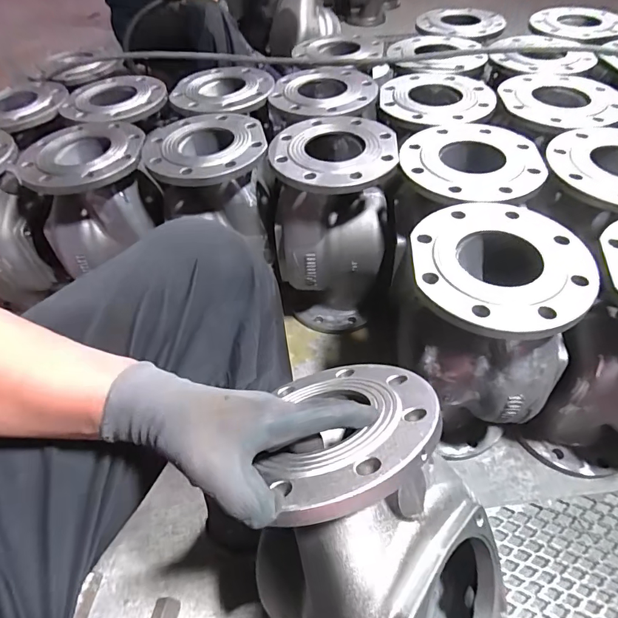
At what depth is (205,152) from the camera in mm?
709

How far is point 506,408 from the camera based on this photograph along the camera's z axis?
1.854 ft

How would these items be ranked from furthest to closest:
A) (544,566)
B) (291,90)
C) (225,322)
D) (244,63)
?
1. (244,63)
2. (291,90)
3. (544,566)
4. (225,322)

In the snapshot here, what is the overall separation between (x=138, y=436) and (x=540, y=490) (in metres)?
0.649

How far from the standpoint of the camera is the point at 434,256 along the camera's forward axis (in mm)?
527

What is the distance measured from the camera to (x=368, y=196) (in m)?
0.744

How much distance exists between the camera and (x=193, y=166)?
2.254 feet

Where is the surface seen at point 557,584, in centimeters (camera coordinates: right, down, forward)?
(34.7, 38.5, 59.8)

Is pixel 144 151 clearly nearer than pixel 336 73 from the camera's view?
Yes

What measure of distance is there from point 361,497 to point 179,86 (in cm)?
89.4

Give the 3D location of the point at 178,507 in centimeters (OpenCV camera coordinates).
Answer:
(-21.4, 32.6, 70.3)

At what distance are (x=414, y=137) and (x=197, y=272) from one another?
1.628 feet

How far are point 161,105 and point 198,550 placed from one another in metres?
0.817

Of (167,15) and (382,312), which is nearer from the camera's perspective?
(382,312)

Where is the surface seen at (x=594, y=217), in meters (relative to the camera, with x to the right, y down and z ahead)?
(0.412, -0.133, 0.618)

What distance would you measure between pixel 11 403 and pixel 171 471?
494 millimetres

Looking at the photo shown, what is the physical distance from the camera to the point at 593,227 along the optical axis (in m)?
0.616

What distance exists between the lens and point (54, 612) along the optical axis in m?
0.330

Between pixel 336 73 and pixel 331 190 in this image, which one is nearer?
pixel 331 190

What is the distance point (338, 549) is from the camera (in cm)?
32.8

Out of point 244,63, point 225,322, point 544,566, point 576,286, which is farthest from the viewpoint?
point 244,63

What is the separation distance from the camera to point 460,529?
372 millimetres

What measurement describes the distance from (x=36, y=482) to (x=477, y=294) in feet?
1.488
